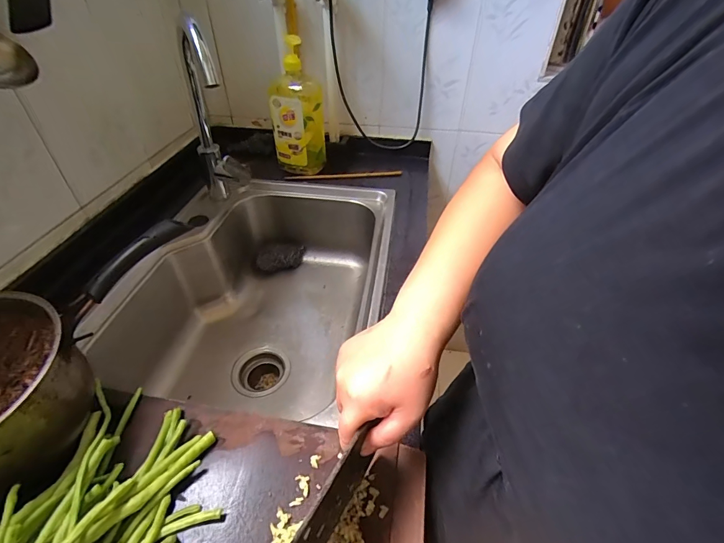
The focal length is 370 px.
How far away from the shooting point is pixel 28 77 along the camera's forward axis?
437 mm

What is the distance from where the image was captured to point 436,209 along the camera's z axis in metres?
1.05

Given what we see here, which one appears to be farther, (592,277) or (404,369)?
(404,369)

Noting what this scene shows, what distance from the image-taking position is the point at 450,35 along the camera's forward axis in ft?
2.58

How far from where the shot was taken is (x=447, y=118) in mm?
907

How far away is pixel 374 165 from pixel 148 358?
67.6 cm

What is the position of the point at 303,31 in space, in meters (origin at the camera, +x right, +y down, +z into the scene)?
(-0.123, -0.505, 0.778)

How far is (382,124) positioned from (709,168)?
0.85 meters

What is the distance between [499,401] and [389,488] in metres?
0.21

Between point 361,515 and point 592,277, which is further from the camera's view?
point 361,515

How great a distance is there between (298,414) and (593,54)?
0.61 m

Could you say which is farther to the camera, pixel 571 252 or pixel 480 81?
pixel 480 81

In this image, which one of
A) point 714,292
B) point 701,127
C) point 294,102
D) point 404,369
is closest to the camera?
point 714,292

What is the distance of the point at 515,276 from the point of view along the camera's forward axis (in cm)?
20.6

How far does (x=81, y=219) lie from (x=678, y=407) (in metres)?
0.81

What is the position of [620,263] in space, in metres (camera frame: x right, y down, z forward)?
(0.115, -0.003, 0.164)

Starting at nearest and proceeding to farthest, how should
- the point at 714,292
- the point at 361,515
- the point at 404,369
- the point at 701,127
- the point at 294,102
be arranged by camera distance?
1. the point at 714,292
2. the point at 701,127
3. the point at 404,369
4. the point at 361,515
5. the point at 294,102

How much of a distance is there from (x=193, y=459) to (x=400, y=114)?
0.84m

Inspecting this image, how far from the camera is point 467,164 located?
971 mm

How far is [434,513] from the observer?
0.33 m

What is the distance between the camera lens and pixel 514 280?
0.21m

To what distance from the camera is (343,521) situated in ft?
1.06

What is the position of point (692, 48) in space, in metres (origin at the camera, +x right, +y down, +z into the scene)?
(0.156, -0.105, 0.174)
